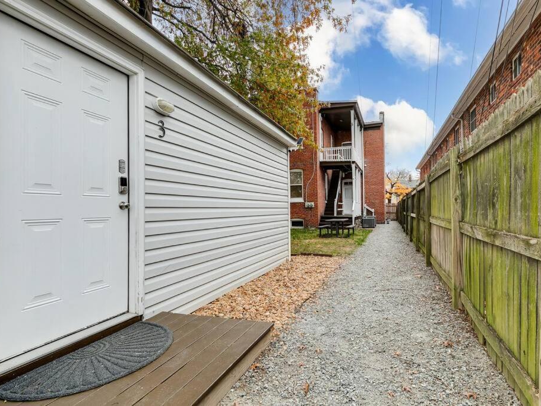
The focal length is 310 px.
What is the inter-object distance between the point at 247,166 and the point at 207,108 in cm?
135

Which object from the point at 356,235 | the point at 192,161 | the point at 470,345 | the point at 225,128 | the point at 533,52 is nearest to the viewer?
the point at 470,345

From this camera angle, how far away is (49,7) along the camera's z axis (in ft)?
6.72

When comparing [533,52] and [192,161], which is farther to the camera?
[533,52]

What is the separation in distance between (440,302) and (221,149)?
3.39m

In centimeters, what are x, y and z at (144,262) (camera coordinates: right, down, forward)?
(-115, 54, 280)

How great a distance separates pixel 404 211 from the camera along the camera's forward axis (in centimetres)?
1279

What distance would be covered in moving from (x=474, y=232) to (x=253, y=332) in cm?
213

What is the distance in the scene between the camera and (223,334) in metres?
2.53

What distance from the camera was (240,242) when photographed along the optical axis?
475 cm

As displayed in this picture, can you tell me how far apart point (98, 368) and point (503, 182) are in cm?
286

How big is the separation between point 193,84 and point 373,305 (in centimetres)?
343

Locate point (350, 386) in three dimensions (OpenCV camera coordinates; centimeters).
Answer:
(54, 124, 210)

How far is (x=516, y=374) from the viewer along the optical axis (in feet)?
6.07

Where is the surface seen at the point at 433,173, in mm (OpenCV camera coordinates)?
(2675, -480, 5098)

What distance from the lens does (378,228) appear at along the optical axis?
51.9 ft

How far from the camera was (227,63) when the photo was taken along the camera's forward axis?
9.15 meters

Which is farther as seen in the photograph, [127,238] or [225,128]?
[225,128]

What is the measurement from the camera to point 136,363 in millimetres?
1969

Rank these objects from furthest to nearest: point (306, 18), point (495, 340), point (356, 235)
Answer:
point (356, 235)
point (306, 18)
point (495, 340)

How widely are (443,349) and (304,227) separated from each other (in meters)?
11.4

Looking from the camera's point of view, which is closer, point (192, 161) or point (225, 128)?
point (192, 161)

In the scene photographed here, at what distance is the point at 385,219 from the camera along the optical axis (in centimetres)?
2018
